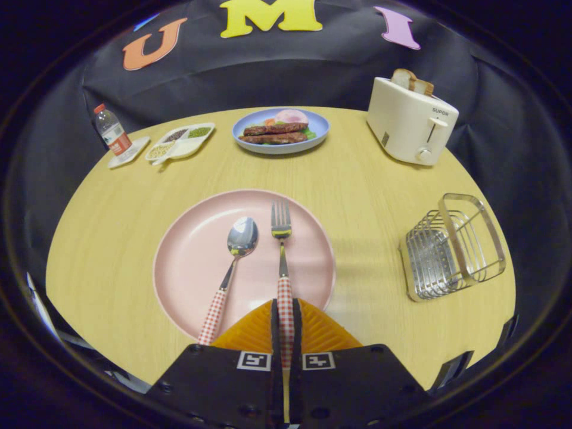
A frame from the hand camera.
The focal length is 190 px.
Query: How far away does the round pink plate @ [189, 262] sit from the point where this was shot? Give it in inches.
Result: Seen from the camera, the round pink plate @ [189, 262] lies at a depth of 7.8 inches.
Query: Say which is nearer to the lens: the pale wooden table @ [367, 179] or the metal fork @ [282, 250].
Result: Measured from the camera, the closer of the pale wooden table @ [367, 179] and the metal fork @ [282, 250] is the metal fork.
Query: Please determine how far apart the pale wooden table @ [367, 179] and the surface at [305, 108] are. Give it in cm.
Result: The pale wooden table @ [367, 179] and the surface at [305, 108] are 36.8 centimetres apart.
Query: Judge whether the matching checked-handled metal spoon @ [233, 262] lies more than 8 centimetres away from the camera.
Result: yes
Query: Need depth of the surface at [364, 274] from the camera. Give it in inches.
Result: The distance from the camera to the surface at [364, 274] is 7.6 inches.
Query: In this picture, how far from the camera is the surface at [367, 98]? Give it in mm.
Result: Along the camera's viewing axis, the surface at [367, 98] is 532 millimetres out.
